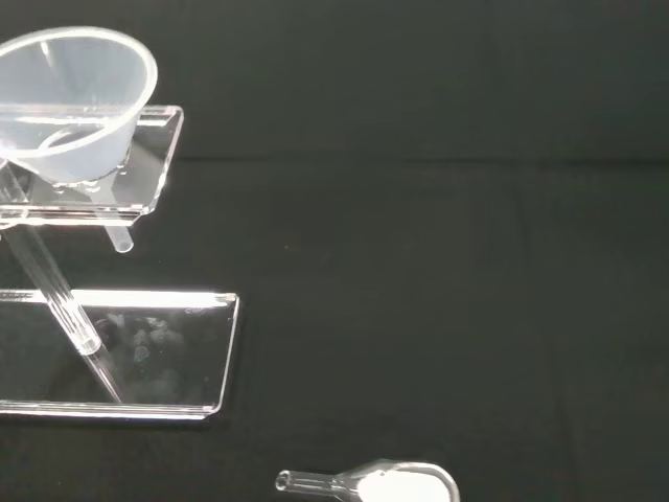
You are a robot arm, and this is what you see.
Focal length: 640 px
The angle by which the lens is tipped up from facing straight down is 40 degrees.
